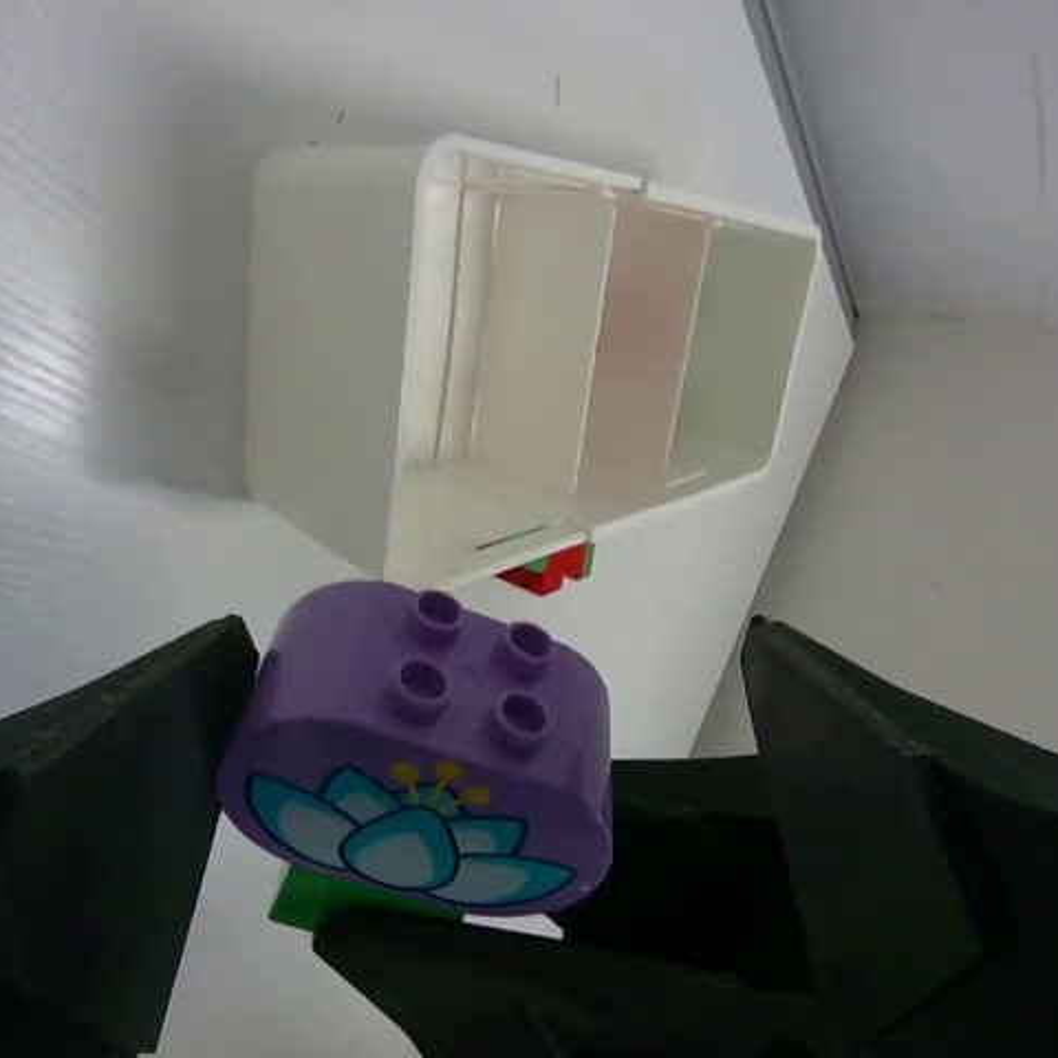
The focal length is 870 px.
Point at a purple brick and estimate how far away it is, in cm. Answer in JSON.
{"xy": [419, 750], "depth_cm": 12.0}
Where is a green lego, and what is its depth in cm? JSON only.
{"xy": [311, 893], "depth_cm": 14.9}
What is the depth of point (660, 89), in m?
0.468
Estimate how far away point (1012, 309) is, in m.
0.829
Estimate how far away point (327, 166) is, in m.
0.261
